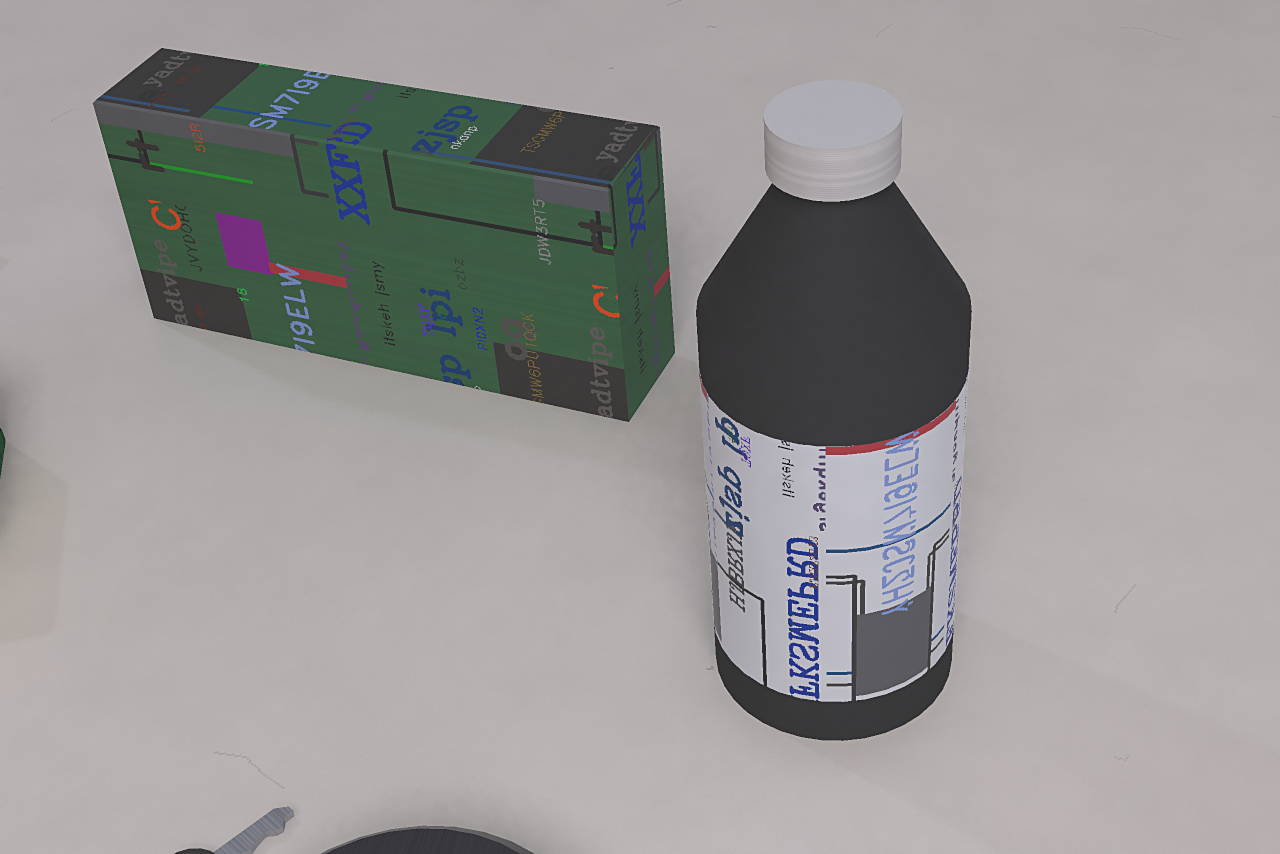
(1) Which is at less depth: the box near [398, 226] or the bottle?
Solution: The bottle
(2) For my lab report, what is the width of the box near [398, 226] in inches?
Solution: About 3.7 inches
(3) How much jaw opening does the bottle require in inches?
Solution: About 2.4 inches
